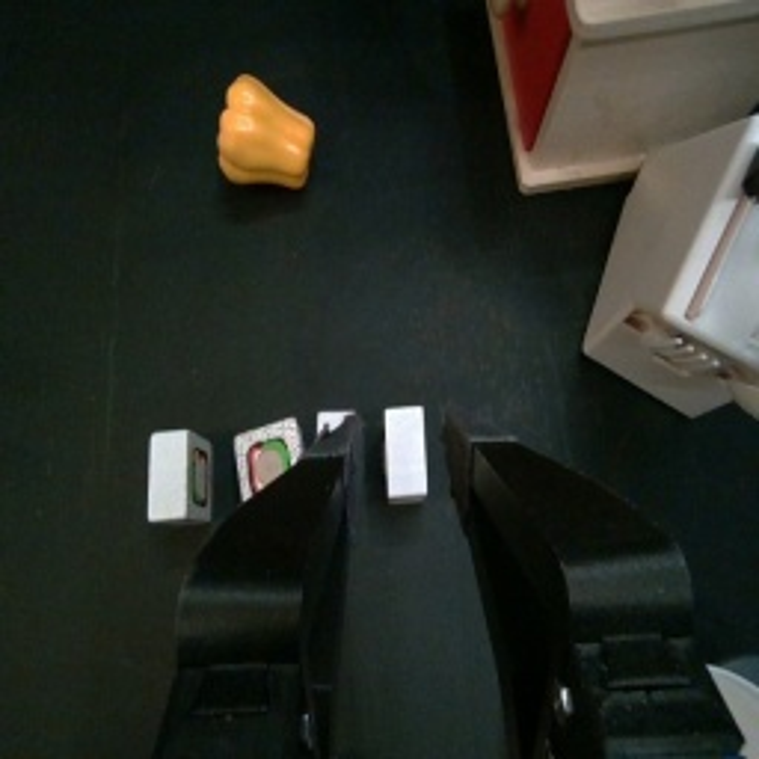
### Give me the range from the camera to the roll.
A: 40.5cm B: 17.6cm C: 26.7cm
C

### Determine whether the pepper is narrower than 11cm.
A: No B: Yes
B

